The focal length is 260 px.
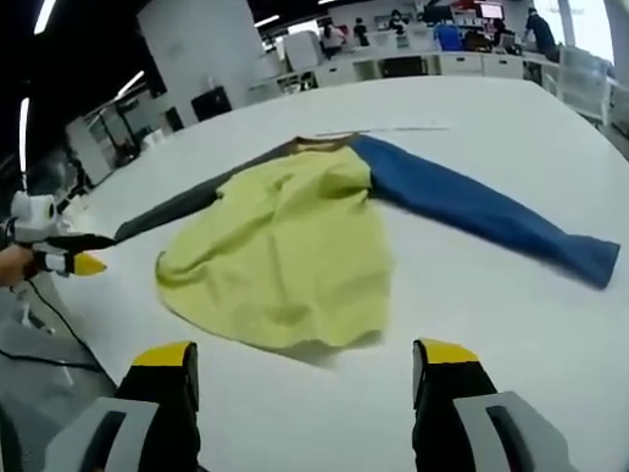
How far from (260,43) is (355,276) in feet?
12.329

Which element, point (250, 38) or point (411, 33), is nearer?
point (411, 33)

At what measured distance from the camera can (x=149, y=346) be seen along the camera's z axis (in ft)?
0.744

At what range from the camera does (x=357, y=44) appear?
14.864 feet

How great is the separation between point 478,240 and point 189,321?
30.7cm

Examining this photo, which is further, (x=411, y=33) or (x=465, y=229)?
(x=411, y=33)

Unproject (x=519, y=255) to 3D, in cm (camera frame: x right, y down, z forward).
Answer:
(19.6, 1.9, 18.8)

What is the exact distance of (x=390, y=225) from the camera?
0.272 meters

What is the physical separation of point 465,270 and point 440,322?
0.188 feet

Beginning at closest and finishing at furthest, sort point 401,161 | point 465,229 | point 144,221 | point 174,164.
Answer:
point 465,229, point 401,161, point 144,221, point 174,164

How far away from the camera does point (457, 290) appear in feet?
0.624

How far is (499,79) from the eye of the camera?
0.635 metres

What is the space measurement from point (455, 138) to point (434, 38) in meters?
2.154

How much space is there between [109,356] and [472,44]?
2670 millimetres

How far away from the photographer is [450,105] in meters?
0.504

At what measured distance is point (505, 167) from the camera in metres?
0.287

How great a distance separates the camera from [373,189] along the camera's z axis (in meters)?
0.314

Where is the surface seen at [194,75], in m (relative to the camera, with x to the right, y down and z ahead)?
(-1.441, -1.959, 2.445)

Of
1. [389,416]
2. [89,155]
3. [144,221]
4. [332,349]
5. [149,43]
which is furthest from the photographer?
[89,155]

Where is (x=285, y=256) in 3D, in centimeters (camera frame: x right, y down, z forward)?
(-2.8, 2.1, 25.5)

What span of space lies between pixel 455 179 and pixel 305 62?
2.407 metres

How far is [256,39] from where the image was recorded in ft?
8.852

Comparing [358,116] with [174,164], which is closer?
[358,116]
